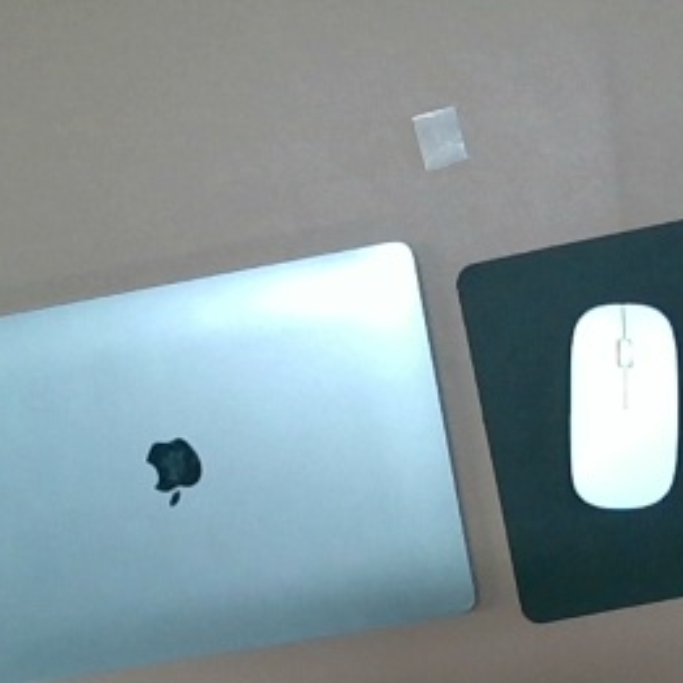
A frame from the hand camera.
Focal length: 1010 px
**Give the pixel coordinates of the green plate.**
no green plate in view

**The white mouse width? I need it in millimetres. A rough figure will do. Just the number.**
59

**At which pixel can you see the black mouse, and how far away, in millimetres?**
not found

